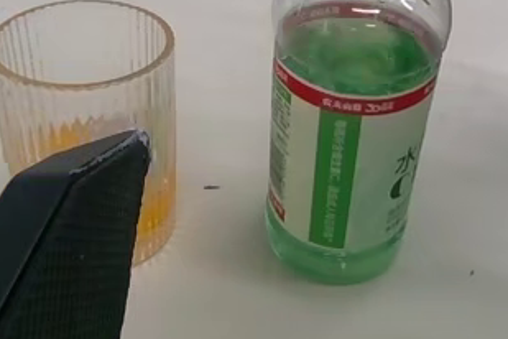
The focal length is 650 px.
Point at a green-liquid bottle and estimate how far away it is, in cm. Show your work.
Pixel: (362, 18)
Opposite edges: (274, 19), (449, 25)
Span in pixels = √((449 − 274)² + (25 − 19)²) = 175 px
Actual span ≈ 5.8 cm
Depth = focal length × actual span ÷ span in pixels = 650 × 5.8 ÷ 175 = 21.5 cm
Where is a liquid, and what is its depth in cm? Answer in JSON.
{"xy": [321, 50], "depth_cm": 21.3}
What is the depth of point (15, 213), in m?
0.070
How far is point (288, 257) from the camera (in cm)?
26.9
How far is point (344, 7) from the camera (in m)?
0.204
